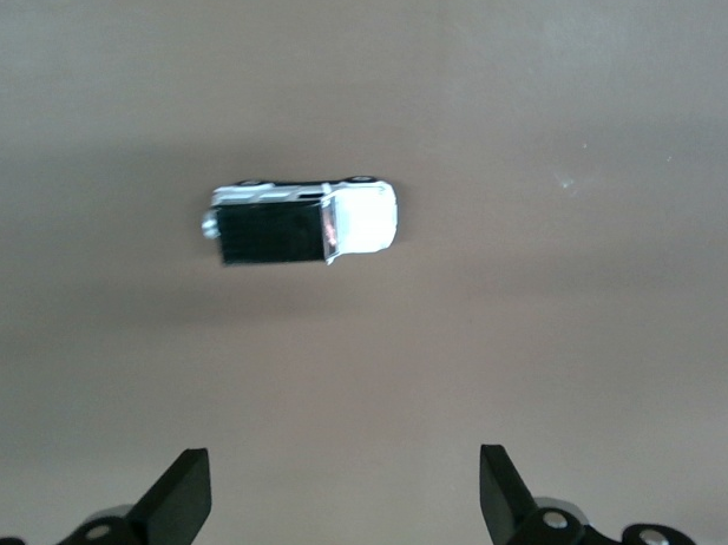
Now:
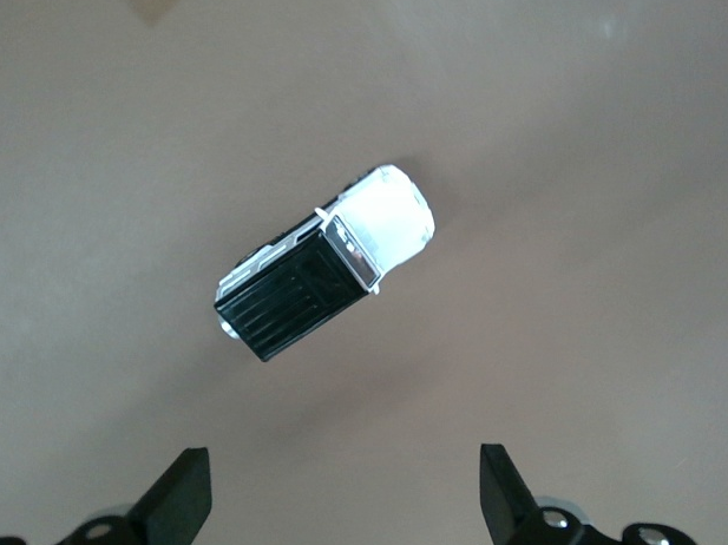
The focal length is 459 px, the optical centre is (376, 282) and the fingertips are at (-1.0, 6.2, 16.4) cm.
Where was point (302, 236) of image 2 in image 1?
[303, 196]
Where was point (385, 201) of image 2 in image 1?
[372, 206]
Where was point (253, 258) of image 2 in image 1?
[256, 187]
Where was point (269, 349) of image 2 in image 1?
[234, 259]
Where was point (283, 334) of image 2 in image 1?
[252, 254]
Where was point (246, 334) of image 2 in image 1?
[225, 238]
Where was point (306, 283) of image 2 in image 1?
[288, 229]
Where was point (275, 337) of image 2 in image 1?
[245, 253]
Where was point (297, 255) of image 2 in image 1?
[294, 208]
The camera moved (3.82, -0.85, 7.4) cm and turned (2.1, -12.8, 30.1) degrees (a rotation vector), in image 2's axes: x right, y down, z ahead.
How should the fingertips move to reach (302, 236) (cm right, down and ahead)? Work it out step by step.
In image 1: (303, 196)
Lens distortion: small
With the camera's turn undone = (303, 196) rotated by (-2.1, 12.8, -30.1) degrees = (374, 235)
Parallax in x = 374 − 302 = 72 px
Pixels from centre = 374 − 376 = -2 px
Depth = (focal length × move right − pixels from centre × move ahead) / parallax = (459 × 3.82 − (-2) × 7.4) / 72 = (1753.38 − (-14.8)) / 72 = 1768.18 / 72 = 24.6 cm
Right of the camera = (x − centre x) × depth / focal length = (302 − 376) × 24.6 / 459 = -4.0 cm
Down from the camera = (y − centre y) × depth / focal length = (236 − 282) × 24.6 / 459 = -2.5 cm
From the fingertips = (right, down, depth) − fingertips = (-4.0, -2.5, 24.6) − (-1.0, 6.2, 16.4) = (-3.0, -8.7, 8.2) cm
Between the fingers? no
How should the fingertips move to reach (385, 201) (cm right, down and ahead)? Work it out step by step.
In image 1: (372, 206)
Lens distortion: small
With the camera's turn undone = (372, 206) rotated by (-2.1, 12.8, -30.1) degrees = (437, 207)
Parallax in x = 437 − 385 = 52 px
Pixels from centre = 437 − 376 = 61 px
Depth = (focal length × move right − pixels from centre × move ahead) / parallax = (459 × 3.82 − 61 × 7.4) / 52 = (1753.38 − 451.4) / 52 = 1301.98 / 52 = 25.0 cm
Right of the camera = (x − centre x) × depth / focal length = (385 − 376) × 25.0 / 459 = 0.5 cm
Down from the camera = (y − centre y) × depth / focal length = (201 − 282) × 25.0 / 459 = -4.4 cm
From the fingertips = (right, down, depth) − fingertips = (0.5, -4.4, 25.0) − (-1.0, 6.2, 16.4) = (1.5, -10.6, 8.6) cm
Between the fingers? no
